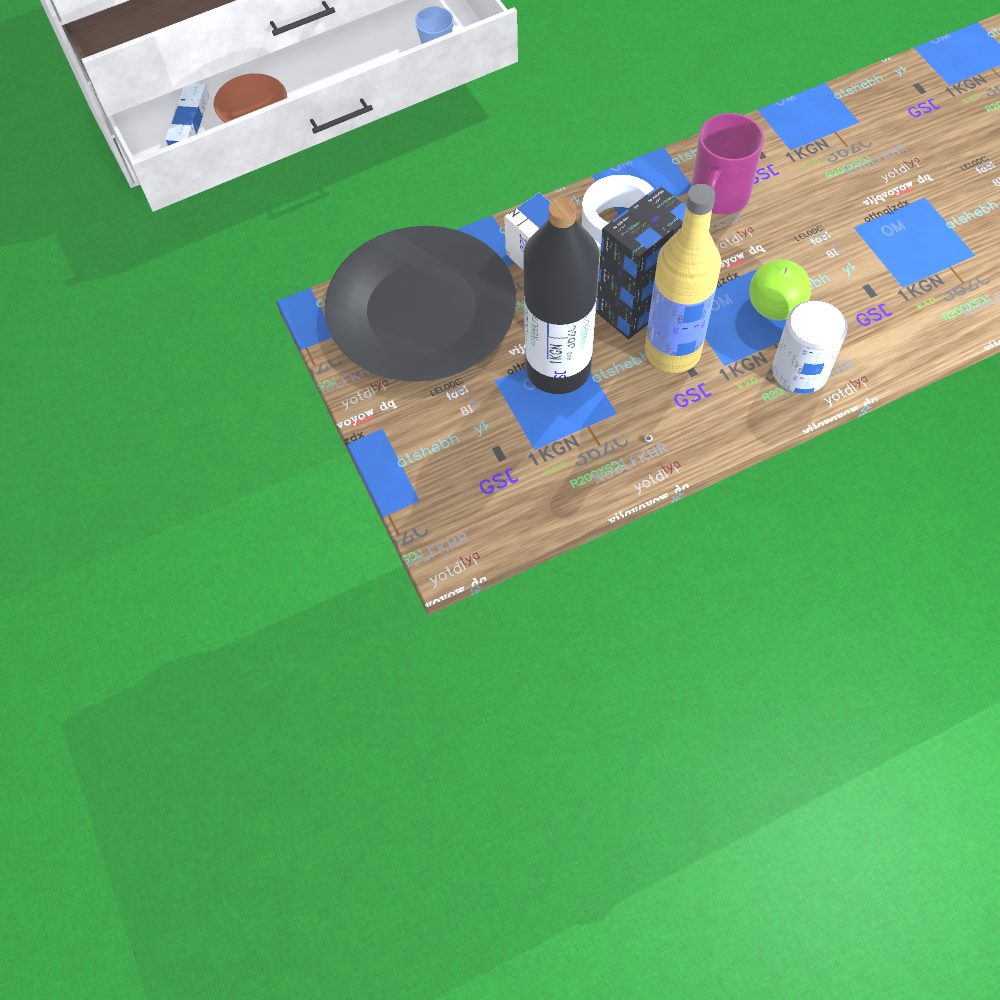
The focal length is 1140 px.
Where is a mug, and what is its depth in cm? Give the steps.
Position in the image: (725, 172)
Endpoints: (713, 213), (737, 114)
Apparent size = sqrt((737 - 713)**2 + (213 - 114)**2) = 102 px
Physical size ~ 13.7 cm
Depth = focal length * physical size / apparent size = 1140 * 13.7 / 102 = 153.1 cm
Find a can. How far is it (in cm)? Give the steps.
Position in the image: (809, 346)
Endpoints: (794, 392), (824, 302)
Apparent size = sqrt((824 - 794)**2 + (392 - 302)**2) = 95 px
Physical size ~ 12.3 cm
Depth = focal length * physical size / apparent size = 1140 * 12.3 / 95 = 147.6 cm
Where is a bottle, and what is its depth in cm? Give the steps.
Position in the image: (560, 301)
Endpoints: (524, 295), (596, 295)
Apparent size = 596 - 524 = 72 px
Physical size ~ 8.5 cm
Depth = focal length * physical size / apparent size = 1140 * 8.5 / 72 = 134.6 cm
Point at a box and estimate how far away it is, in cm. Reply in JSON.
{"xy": [635, 259], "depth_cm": 139.1}
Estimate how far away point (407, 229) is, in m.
1.61
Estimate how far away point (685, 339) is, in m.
1.44
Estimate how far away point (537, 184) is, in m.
2.56
